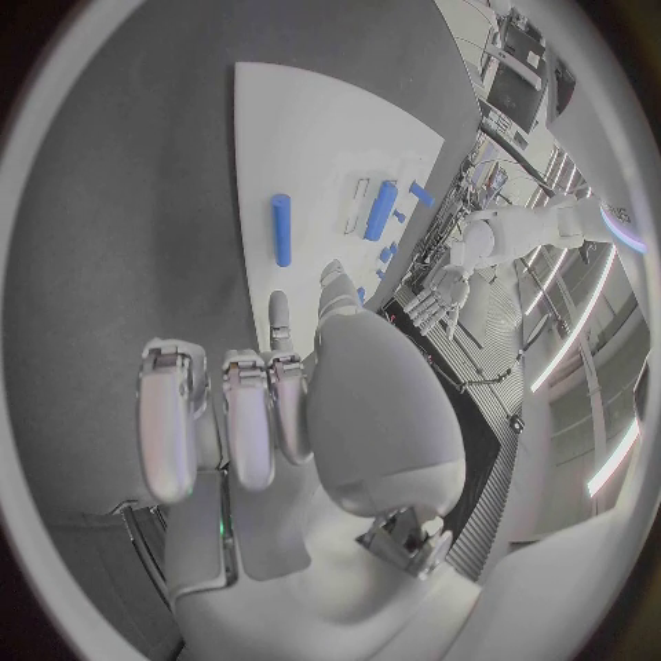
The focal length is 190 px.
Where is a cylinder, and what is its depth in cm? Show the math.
Position in the image: (281, 229)
Edge pixels: (280, 194), (283, 266)
Apparent span = √((283 - 280)² + (266 - 194)²) = 72 px
True span ≈ 5.0 cm
Distance = focal length · true span / apparent span = 190 · 5.0 / 72 = 13.2 cm
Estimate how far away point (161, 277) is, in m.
0.092
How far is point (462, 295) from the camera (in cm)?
38.5
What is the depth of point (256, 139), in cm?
8.4
